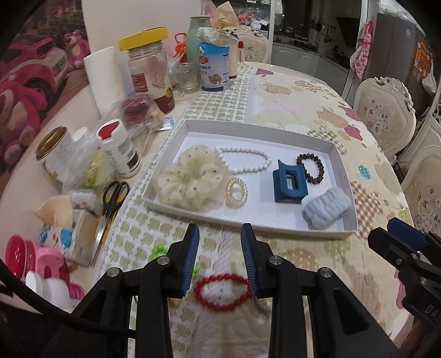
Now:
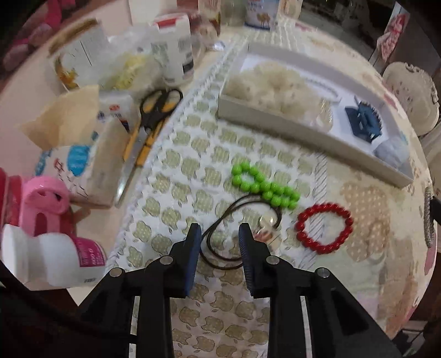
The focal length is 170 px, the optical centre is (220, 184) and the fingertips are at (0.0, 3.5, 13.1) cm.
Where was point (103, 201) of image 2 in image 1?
[84, 263]
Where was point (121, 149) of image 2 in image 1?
[92, 231]
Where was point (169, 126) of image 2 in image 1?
[118, 217]
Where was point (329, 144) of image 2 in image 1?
[232, 224]
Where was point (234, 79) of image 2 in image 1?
[154, 180]
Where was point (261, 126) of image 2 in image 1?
[178, 214]
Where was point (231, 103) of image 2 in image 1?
[151, 203]
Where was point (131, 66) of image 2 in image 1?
[92, 167]
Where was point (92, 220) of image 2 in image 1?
[78, 273]
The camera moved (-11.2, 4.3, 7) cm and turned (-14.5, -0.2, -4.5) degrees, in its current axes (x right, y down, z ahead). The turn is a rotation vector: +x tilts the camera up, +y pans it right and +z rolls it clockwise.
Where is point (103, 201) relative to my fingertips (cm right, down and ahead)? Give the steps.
In image 1: (84, 263)
Lens distortion: too large to triangulate
Depth ~ 14.0 cm
Right of the camera ~ -11.7 cm
Down from the camera ~ 1.6 cm
Offset = (right, down, depth) - fingertips = (-11.7, 1.6, 14.0) - (0.0, 3.5, 13.1) = (-11.7, -1.9, 0.9) cm
Between the fingers? no
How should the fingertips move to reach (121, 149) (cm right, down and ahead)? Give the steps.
In image 1: (92, 231)
Lens distortion: too large to triangulate
Depth ~ 16.3 cm
Right of the camera ~ -11.0 cm
Down from the camera ~ -3.9 cm
Offset = (right, down, depth) - fingertips = (-11.0, -3.9, 16.3) - (0.0, 3.5, 13.1) = (-11.0, -7.4, 3.2) cm
Between the fingers? no
